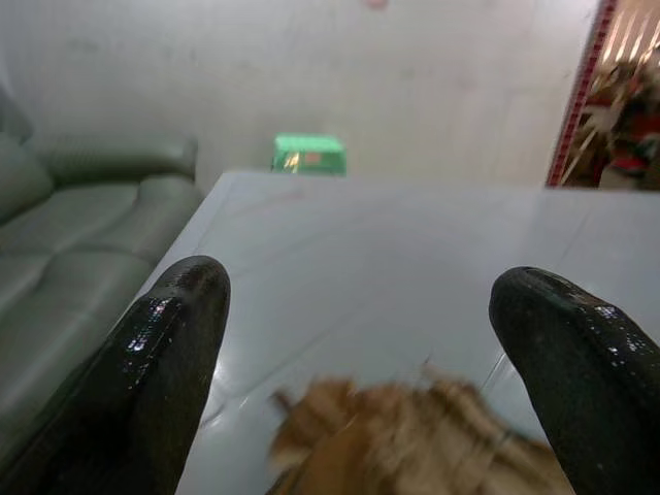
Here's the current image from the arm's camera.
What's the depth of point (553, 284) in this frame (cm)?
Roughly 8.8 centimeters from the viewpoint.
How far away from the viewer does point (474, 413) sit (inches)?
8.7 inches from the camera.
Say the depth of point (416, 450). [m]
Depth: 0.194 meters.
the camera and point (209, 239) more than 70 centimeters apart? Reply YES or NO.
NO
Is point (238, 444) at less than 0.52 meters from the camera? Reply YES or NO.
YES
